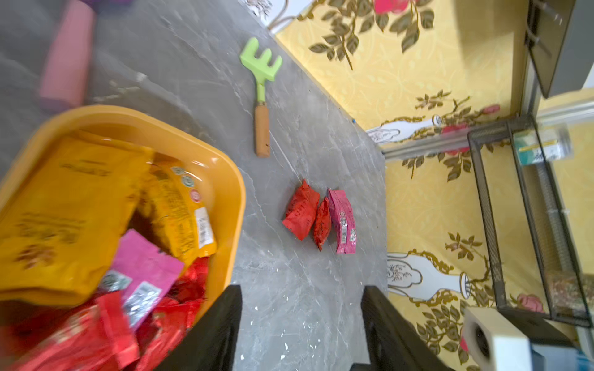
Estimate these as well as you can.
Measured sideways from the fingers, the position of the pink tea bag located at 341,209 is 9.8 centimetres to the right.
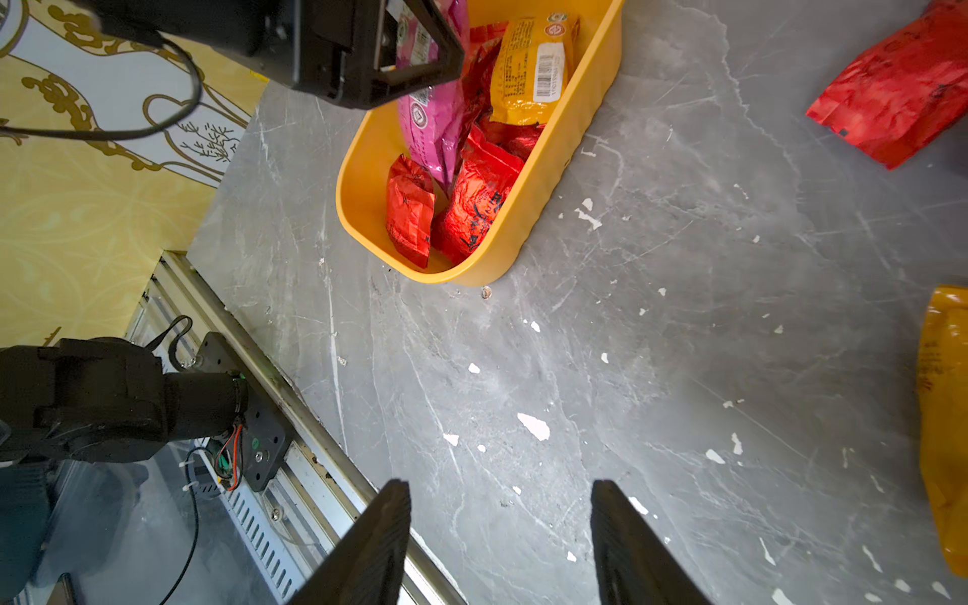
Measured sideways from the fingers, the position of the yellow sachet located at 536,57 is 2.7 centimetres to the right.
